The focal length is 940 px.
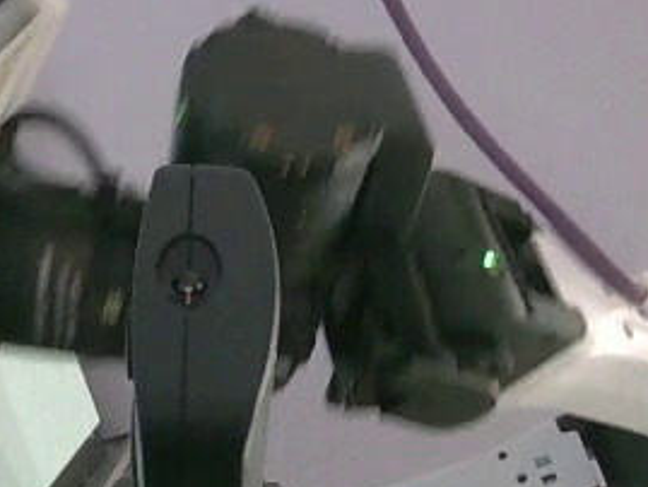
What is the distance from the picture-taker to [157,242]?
86 mm

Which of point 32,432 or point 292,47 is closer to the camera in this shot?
point 292,47

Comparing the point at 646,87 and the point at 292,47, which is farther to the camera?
the point at 646,87

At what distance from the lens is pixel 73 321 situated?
29.5cm

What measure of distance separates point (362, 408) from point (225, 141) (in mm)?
119

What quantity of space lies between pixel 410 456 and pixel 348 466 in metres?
0.059

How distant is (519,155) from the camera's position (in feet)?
2.728

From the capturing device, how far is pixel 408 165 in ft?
0.912

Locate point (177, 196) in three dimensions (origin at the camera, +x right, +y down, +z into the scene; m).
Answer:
(-0.014, -0.004, 0.090)

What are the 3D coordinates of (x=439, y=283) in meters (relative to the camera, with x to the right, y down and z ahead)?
(0.037, 0.014, 0.316)

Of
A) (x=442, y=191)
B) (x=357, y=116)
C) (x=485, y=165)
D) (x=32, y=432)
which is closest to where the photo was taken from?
(x=357, y=116)

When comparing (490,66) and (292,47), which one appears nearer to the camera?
(292,47)

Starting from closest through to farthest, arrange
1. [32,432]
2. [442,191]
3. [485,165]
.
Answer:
[442,191]
[32,432]
[485,165]

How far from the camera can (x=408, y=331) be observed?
30.8cm

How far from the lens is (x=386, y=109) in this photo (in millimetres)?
264

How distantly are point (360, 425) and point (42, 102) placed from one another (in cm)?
41.1

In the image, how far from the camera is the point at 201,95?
0.246 m

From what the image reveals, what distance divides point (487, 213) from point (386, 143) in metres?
0.094

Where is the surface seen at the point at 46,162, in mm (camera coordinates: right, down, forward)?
(-244, -71, 820)

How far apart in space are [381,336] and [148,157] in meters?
0.572

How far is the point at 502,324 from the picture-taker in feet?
1.047

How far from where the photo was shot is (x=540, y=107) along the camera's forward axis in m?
0.826

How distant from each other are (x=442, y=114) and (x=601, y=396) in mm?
448
